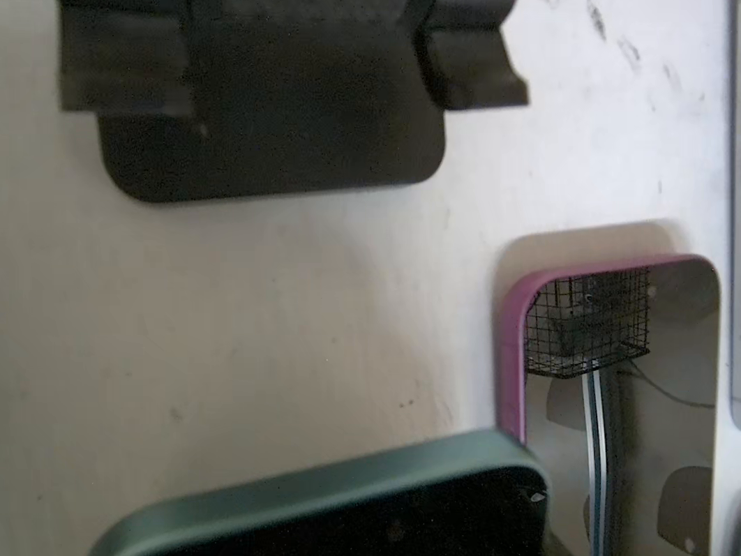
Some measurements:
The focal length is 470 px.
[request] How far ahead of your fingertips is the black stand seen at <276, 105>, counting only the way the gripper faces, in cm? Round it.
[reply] 3 centimetres
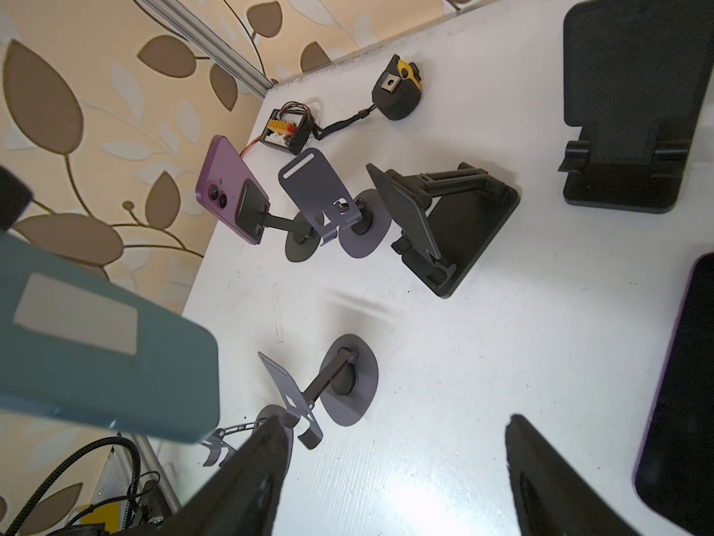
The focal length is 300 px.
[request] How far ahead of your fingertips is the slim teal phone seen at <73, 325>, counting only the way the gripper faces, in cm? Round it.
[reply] 4 centimetres
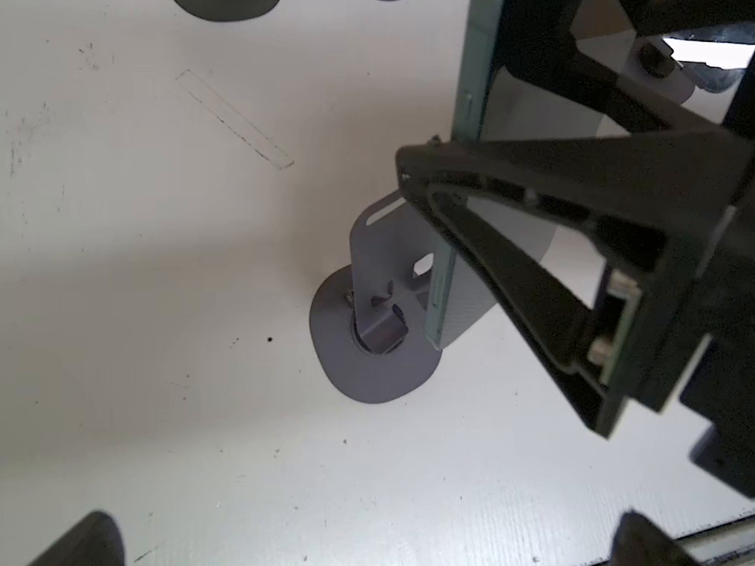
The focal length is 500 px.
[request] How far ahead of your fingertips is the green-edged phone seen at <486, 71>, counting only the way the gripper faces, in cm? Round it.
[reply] 5 centimetres
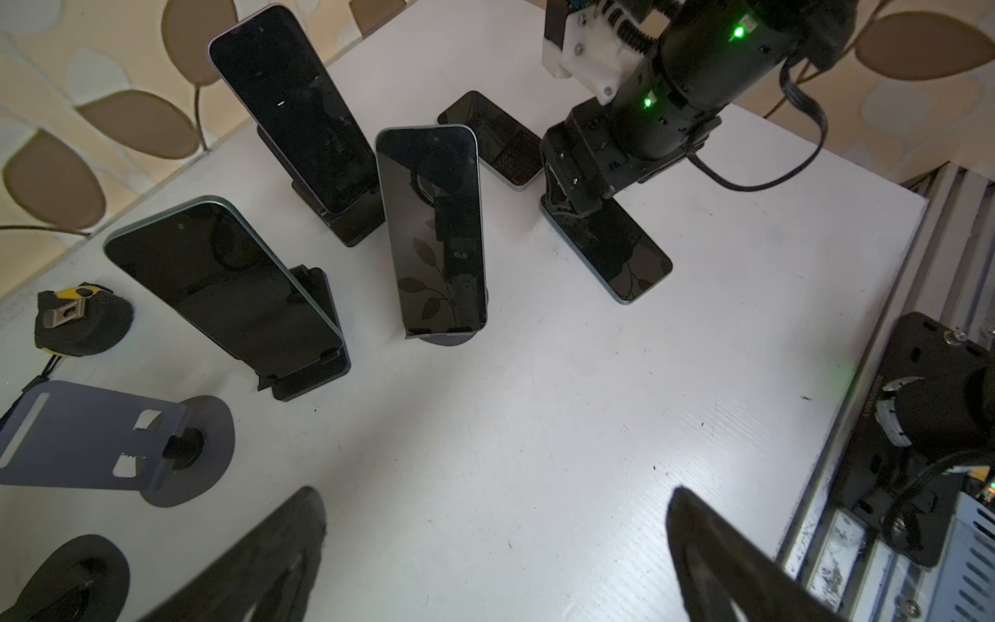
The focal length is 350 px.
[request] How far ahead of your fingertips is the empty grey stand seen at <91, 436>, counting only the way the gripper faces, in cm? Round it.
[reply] 11 centimetres
